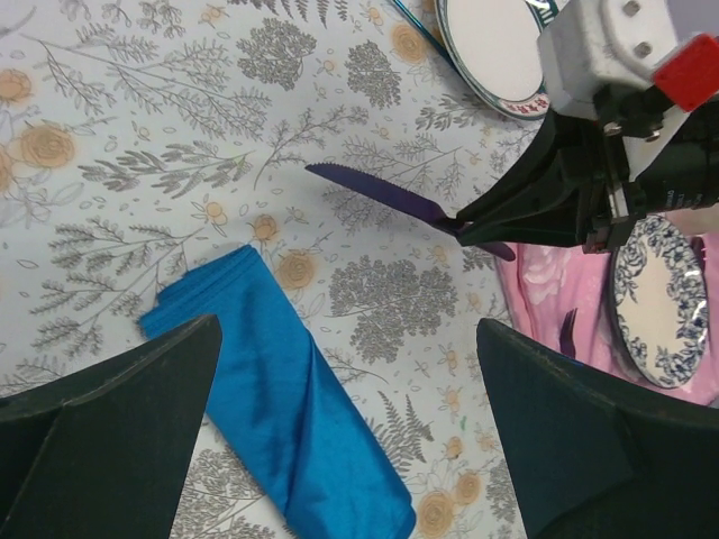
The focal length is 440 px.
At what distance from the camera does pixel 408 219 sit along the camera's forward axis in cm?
39.3

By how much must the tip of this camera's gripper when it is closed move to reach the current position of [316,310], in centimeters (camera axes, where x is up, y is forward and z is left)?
(-1.0, 19.1, 2.5)

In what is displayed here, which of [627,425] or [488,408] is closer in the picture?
[627,425]

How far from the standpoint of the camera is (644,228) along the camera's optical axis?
0.550 m

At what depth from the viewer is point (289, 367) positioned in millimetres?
309

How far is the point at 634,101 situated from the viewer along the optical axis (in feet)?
0.530

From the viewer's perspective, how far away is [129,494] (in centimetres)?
9.1

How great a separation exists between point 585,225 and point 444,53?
0.877ft

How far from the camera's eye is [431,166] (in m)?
0.415

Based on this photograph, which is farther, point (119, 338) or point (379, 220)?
point (379, 220)

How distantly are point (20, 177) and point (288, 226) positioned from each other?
16.8 centimetres

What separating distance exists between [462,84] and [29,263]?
404 mm

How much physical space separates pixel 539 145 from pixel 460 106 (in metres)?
0.217

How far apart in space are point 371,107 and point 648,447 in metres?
0.368

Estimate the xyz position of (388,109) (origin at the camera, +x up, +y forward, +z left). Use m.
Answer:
(0.148, 0.397, -0.034)

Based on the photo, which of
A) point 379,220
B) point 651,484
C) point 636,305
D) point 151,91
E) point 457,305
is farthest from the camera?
point 636,305

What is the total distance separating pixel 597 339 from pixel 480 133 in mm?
269

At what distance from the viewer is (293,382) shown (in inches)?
12.22

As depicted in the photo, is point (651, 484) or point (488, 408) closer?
point (651, 484)

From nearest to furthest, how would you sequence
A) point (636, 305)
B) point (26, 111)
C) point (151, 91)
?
point (26, 111) < point (151, 91) < point (636, 305)

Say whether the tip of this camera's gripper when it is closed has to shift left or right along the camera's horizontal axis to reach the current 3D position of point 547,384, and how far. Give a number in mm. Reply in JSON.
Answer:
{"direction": "right", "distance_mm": 45}

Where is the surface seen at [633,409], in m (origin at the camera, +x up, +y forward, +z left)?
(-0.022, 0.072, -0.047)

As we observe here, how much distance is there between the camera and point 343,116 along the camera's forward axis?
37.2 centimetres

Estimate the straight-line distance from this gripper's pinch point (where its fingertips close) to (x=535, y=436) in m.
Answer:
0.068

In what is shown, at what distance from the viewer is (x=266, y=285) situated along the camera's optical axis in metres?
0.307

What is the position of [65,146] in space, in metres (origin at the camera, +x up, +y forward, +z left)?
(0.079, 0.270, 0.177)

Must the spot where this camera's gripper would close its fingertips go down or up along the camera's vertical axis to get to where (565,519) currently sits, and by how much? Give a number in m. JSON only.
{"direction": "down", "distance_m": 0.032}
